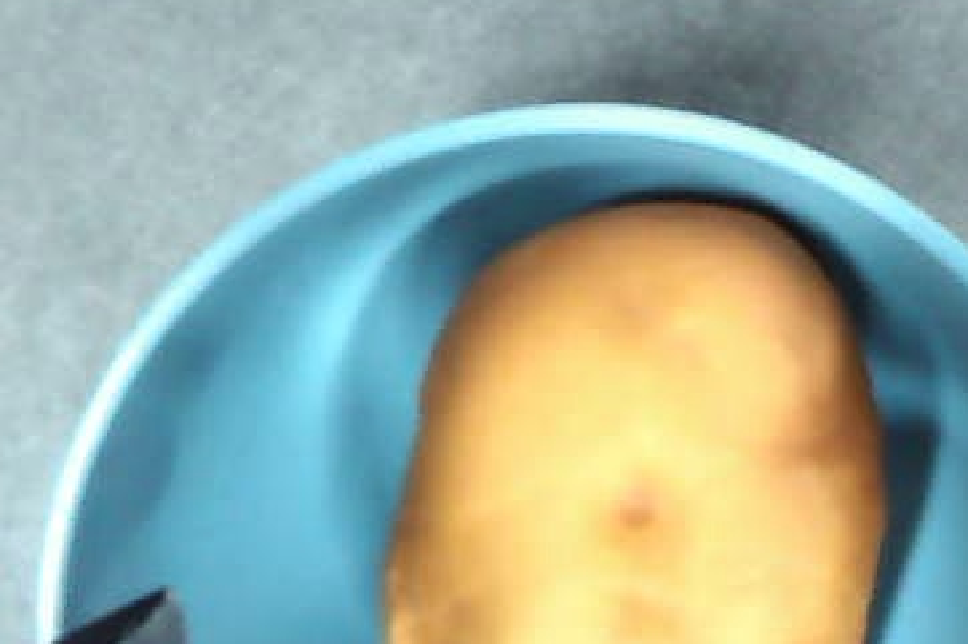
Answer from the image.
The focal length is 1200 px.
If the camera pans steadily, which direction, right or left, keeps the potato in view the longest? right
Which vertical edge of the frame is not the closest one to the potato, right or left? left
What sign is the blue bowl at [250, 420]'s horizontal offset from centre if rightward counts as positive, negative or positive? negative
